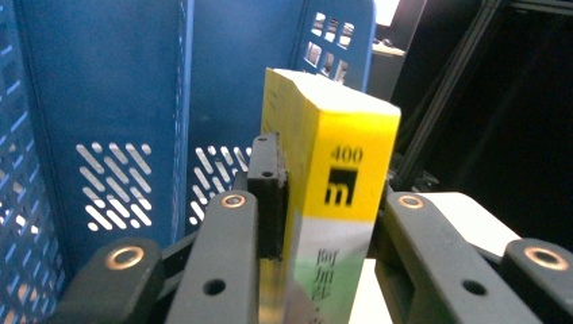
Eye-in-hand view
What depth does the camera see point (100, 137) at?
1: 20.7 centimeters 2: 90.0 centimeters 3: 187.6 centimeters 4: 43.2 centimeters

1

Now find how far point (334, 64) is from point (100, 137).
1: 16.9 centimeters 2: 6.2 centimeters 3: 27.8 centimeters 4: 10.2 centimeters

1

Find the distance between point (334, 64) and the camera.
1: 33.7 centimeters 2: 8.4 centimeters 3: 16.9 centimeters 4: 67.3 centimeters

3

